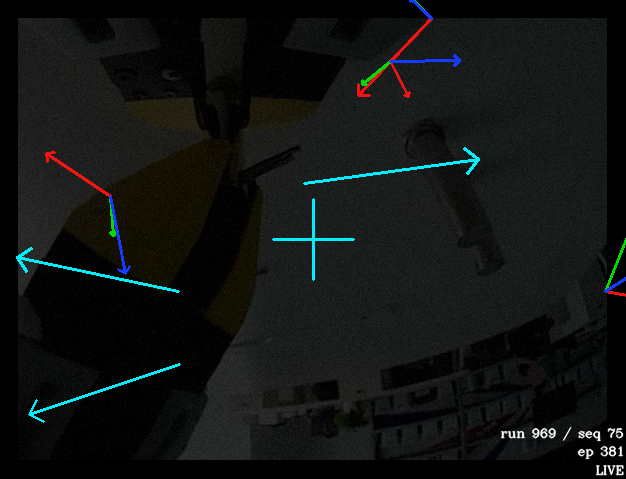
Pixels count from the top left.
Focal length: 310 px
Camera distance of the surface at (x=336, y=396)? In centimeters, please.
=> About 331.8 centimetres.
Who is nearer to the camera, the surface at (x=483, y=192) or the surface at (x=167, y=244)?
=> The surface at (x=167, y=244).
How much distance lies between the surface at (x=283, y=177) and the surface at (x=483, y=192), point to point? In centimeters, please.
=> roughly 15.1 centimetres
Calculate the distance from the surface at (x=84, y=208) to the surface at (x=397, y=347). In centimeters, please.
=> It comes to 67.2 centimetres.
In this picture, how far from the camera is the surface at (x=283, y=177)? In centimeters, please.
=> I'd estimate 17.1 centimetres.
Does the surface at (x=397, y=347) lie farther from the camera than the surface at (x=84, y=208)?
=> Yes.
